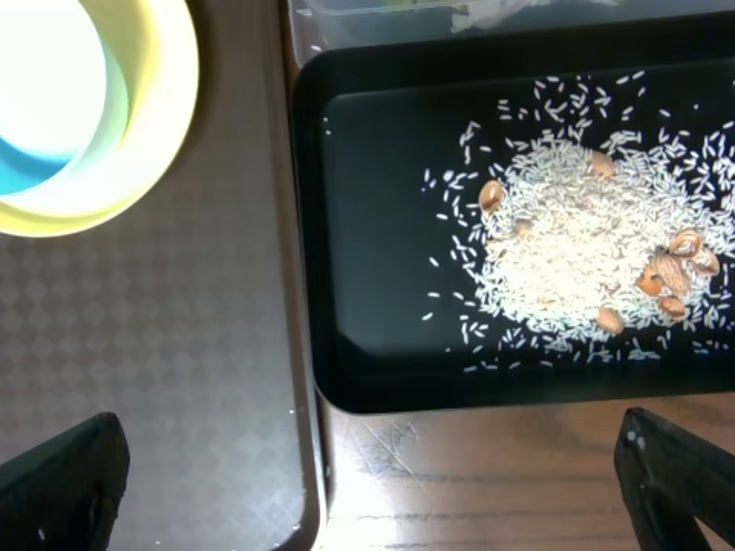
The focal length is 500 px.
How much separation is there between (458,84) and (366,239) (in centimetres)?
10.3

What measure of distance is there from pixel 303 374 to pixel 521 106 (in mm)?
200

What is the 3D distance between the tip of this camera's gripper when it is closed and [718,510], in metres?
0.056

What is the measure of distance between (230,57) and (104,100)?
3.05 inches

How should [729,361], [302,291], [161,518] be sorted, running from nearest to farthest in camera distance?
[302,291]
[729,361]
[161,518]

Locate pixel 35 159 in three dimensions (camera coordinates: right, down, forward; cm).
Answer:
(-20.1, -7.0, 29.6)

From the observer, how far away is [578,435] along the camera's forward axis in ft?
0.961

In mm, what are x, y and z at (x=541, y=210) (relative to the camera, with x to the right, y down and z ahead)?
(99, -37, 284)

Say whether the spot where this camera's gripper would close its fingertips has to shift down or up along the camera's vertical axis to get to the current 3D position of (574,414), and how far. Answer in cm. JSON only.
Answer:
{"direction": "down", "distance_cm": 4.7}

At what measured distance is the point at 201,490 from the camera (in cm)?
30.1

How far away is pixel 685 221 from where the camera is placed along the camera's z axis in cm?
28.2

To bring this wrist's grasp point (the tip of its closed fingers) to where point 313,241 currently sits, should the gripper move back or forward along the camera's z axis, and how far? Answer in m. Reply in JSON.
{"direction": "forward", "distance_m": 0.184}

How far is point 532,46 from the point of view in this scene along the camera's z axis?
0.257m

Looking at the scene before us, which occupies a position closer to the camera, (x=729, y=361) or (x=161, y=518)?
(x=729, y=361)

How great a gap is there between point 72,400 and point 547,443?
0.947 feet

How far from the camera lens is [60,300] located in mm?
300

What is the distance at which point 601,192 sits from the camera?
0.282 m

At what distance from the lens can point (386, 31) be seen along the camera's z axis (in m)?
0.273

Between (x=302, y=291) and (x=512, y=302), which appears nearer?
(x=302, y=291)

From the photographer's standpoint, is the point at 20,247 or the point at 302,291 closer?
the point at 302,291

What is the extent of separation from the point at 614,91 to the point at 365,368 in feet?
0.700

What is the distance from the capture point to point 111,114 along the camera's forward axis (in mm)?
263

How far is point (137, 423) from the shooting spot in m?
0.302

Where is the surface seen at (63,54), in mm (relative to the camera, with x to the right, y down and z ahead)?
(-183, -133, 293)

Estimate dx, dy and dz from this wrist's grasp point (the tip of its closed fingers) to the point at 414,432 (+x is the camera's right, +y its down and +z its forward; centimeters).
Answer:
(2.9, 5.9, 20.1)

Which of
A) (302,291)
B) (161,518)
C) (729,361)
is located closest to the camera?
(302,291)

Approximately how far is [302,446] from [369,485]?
47 millimetres
